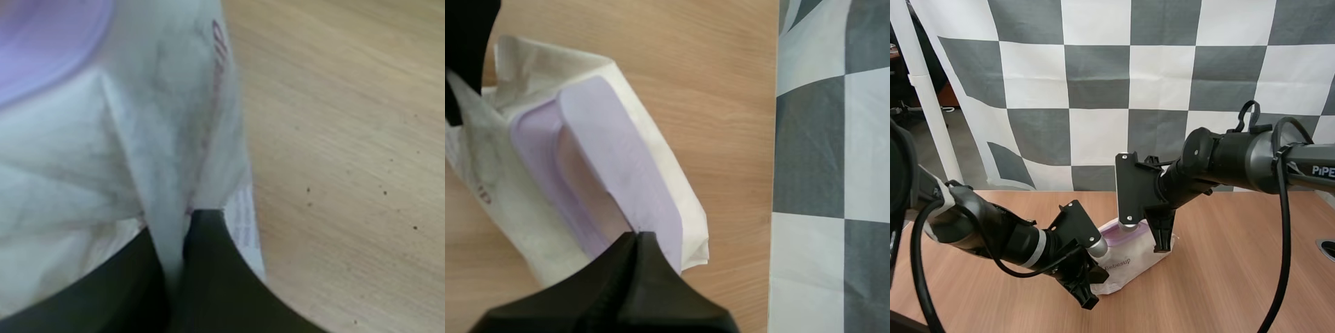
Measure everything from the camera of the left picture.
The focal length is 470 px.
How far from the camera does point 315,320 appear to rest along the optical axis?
15.3 cm

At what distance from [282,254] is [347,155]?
45 mm

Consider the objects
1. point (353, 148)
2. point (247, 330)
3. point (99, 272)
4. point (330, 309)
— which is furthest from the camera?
point (353, 148)

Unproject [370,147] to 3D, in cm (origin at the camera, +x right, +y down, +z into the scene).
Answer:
(5.6, -0.7, 17.6)

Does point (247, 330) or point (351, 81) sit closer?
point (247, 330)

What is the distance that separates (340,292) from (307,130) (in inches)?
2.35

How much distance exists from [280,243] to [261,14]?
9.6cm

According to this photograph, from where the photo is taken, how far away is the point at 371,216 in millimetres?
166

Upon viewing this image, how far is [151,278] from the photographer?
0.301ft

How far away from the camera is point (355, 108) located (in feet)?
0.597

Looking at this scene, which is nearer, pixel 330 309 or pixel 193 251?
pixel 193 251

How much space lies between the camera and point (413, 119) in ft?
0.596

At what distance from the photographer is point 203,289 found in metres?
0.083

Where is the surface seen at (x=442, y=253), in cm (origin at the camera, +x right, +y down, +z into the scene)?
(7.7, 3.1, 16.3)

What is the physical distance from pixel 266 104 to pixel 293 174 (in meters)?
0.030

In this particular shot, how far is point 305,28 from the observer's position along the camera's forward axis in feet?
0.638

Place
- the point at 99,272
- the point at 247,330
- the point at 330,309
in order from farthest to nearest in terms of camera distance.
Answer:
the point at 330,309 → the point at 99,272 → the point at 247,330

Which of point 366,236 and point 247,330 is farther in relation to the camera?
point 366,236

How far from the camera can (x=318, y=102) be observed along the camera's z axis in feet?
0.597

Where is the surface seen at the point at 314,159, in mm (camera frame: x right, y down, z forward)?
(34, -3, 173)

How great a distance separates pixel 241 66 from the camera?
7.32 inches

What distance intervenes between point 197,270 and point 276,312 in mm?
23
